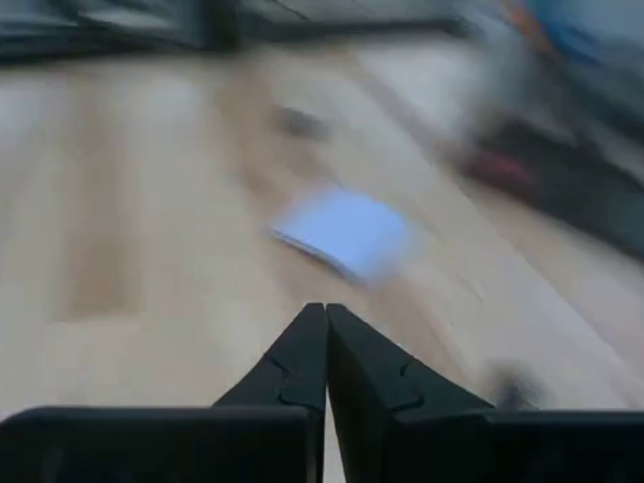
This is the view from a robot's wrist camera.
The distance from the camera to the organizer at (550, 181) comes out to 367 mm.
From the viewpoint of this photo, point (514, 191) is 364 mm away.
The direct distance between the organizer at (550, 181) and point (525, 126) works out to 55 mm.
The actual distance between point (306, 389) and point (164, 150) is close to 355 mm.
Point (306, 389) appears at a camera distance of 63 mm.
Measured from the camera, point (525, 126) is 387 mm away.
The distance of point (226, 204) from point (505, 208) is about 219 mm.
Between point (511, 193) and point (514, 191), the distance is 3 mm.
